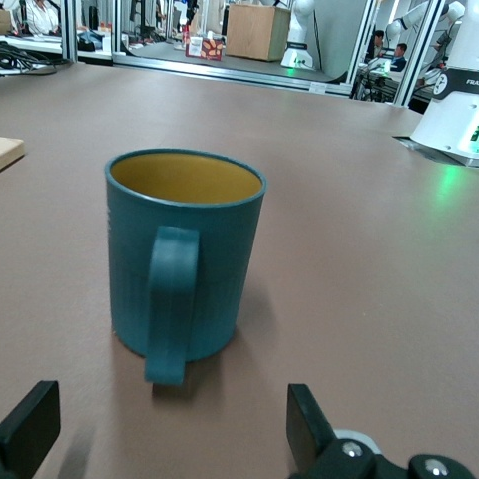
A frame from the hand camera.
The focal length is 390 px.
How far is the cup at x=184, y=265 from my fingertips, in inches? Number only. 2.2
